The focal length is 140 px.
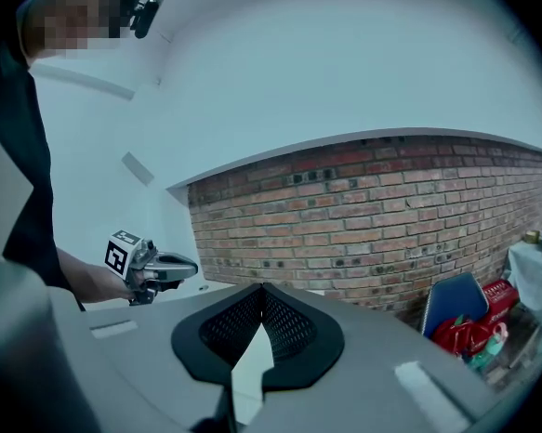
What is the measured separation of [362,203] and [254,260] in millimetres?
609

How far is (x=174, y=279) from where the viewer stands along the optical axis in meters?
0.225

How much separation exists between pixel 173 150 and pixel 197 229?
513mm

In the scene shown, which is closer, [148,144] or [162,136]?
[148,144]

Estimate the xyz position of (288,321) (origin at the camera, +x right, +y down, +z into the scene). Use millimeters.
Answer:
(10, 57, 66)

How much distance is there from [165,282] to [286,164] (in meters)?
0.636

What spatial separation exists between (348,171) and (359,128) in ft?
0.647

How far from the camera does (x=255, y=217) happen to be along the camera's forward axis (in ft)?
2.371

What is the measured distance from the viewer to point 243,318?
73 millimetres

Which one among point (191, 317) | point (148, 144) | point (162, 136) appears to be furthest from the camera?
point (162, 136)

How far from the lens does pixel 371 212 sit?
0.546 m

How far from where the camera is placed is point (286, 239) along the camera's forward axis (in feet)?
2.237

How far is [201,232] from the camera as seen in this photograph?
2.815ft

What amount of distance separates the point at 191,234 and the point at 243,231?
1.358 ft

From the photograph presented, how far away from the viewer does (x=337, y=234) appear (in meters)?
0.603

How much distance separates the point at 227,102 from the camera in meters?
0.523

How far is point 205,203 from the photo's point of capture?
818mm

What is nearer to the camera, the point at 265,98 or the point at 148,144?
the point at 265,98

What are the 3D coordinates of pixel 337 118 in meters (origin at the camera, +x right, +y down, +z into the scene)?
(0.237, -0.342, 0.409)

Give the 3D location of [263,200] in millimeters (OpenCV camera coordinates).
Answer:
(-37, -82, 696)

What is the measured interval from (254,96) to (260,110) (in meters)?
0.085

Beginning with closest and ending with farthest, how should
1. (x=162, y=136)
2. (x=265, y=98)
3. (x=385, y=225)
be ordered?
(x=265, y=98) → (x=385, y=225) → (x=162, y=136)
